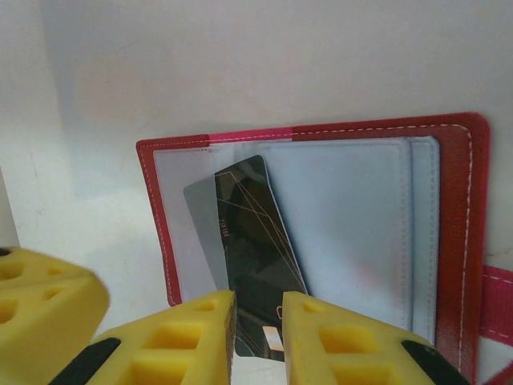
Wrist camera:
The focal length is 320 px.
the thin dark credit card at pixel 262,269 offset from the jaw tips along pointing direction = 33 mm.
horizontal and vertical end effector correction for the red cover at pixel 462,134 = Right 53 mm and up 49 mm.
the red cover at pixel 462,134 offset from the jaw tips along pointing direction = 12 mm.
